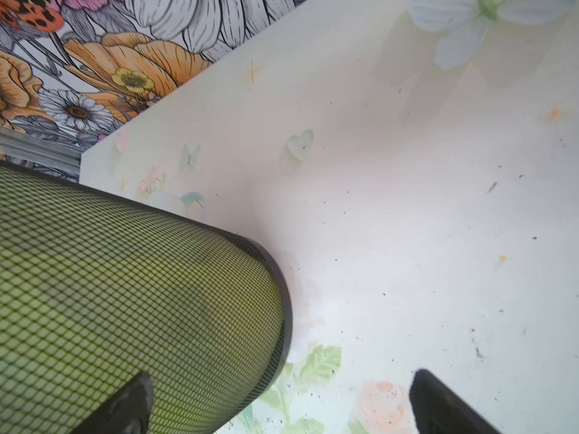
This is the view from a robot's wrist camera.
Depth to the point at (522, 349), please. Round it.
approx. 19 centimetres
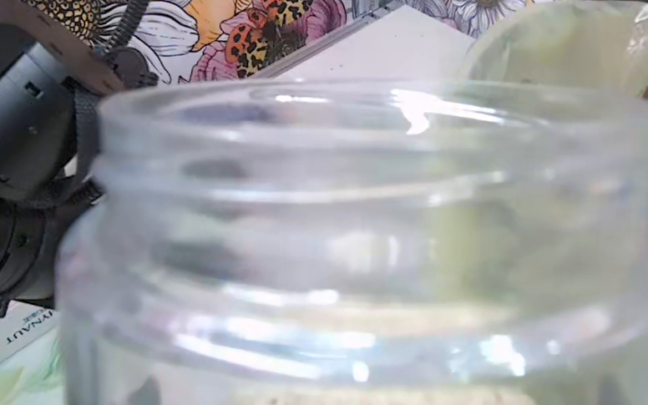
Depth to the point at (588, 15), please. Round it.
approx. 26 centimetres
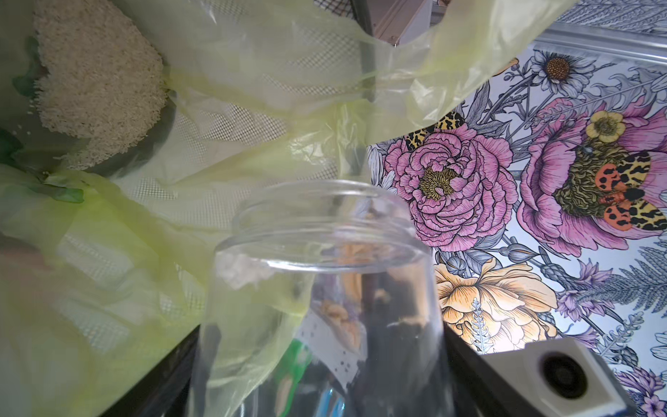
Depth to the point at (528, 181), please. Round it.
approx. 63 centimetres
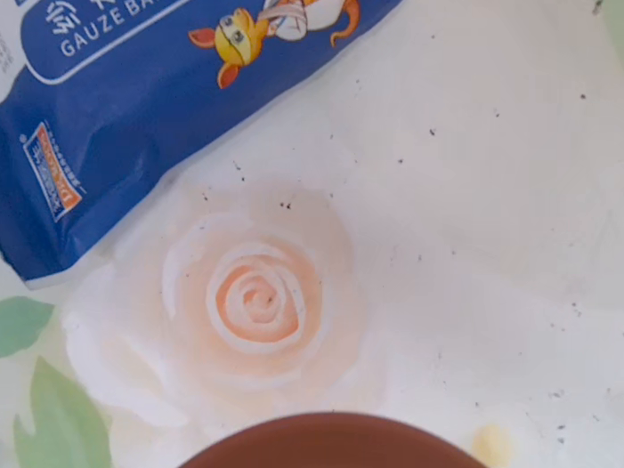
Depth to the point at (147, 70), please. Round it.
approx. 16 centimetres
